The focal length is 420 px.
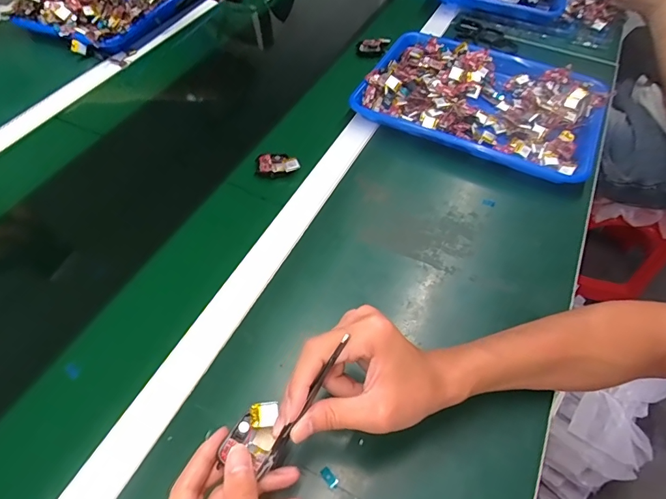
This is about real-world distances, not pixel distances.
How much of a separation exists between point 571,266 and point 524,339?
16.7 cm

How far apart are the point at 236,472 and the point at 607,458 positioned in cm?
83.7

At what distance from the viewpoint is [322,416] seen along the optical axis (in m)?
0.290

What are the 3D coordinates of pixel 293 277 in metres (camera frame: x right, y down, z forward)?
(-0.043, 0.031, 0.455)

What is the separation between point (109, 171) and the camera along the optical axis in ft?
3.210

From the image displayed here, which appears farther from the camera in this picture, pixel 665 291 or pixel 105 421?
pixel 665 291

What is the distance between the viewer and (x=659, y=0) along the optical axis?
0.698 metres

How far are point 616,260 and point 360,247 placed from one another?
1.315m

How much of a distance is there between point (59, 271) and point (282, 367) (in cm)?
93.4

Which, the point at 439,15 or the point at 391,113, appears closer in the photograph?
the point at 391,113

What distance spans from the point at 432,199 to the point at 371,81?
0.677 ft

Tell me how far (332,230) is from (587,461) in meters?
0.731

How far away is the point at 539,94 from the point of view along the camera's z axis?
25.18 inches

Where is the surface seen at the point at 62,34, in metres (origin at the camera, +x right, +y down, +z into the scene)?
(-0.449, -0.358, 0.695)

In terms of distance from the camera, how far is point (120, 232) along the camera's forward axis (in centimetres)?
106.7

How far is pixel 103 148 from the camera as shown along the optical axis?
0.945m

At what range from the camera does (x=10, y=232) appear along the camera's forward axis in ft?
3.233

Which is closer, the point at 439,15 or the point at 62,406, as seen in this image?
the point at 62,406

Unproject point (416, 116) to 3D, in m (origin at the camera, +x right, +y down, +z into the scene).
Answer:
(0.117, -0.187, 0.587)

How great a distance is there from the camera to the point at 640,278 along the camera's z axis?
107.4 cm

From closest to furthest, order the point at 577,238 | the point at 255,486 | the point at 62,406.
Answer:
the point at 255,486 < the point at 62,406 < the point at 577,238

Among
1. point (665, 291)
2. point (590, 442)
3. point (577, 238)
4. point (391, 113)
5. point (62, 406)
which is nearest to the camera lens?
point (62, 406)

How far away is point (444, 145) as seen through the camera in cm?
57.9
